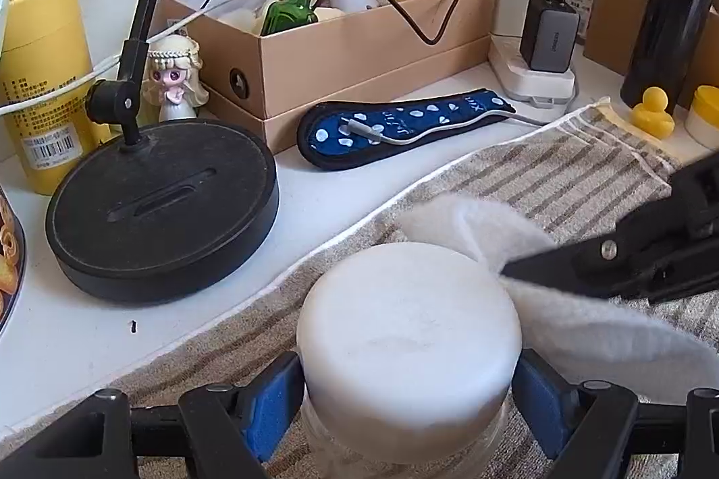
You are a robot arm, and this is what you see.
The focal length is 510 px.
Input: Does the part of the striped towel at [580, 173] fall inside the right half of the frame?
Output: yes
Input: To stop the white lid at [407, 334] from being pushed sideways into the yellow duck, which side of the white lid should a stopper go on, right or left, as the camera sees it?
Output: right
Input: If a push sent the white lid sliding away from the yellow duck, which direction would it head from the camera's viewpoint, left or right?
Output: left
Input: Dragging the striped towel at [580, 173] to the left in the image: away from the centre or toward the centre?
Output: toward the centre
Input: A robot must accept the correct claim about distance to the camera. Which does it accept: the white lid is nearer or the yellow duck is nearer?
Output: the white lid is nearer
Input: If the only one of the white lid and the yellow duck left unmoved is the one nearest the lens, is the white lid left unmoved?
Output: yes
